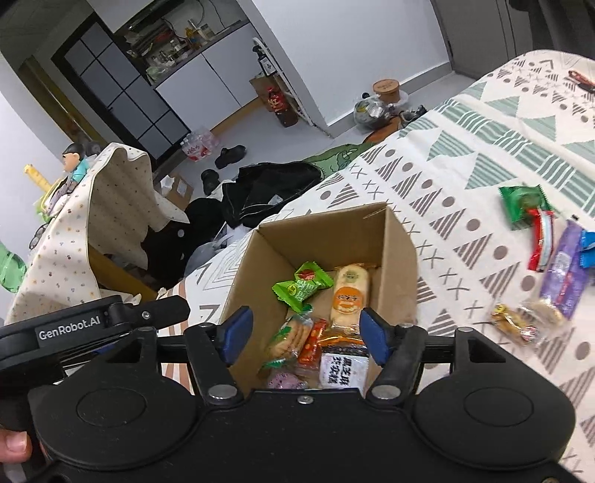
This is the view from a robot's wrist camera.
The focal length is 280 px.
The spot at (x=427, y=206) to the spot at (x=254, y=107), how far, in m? 2.239m.
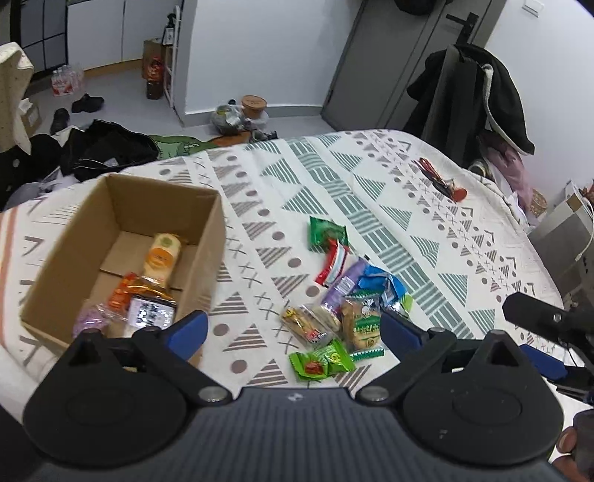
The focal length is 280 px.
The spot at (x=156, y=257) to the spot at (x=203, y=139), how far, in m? 1.122m.
